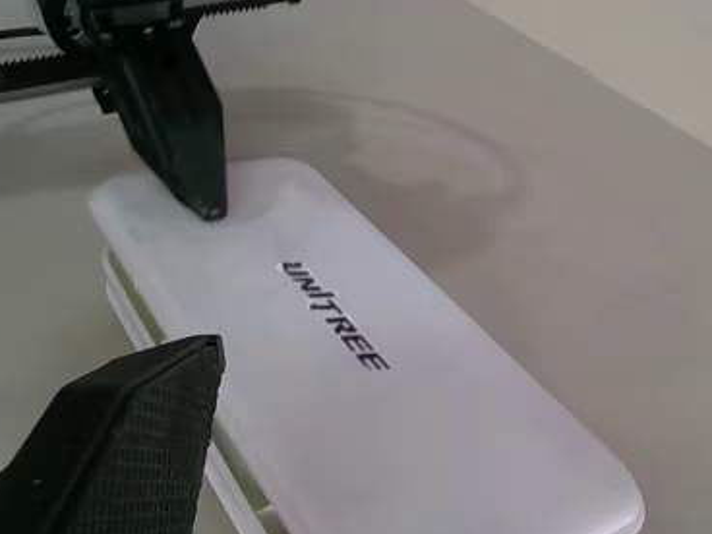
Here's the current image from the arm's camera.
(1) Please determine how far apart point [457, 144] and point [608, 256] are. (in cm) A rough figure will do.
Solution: About 11 cm apart.
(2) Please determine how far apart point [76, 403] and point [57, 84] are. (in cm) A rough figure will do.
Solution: About 24 cm apart.
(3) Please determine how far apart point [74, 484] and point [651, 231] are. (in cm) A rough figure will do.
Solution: About 30 cm apart.
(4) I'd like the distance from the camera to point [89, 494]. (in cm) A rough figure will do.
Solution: Maybe 7 cm.
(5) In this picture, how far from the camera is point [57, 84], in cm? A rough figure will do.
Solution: Around 29 cm.
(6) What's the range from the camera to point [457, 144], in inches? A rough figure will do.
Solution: I'd estimate 15 in.
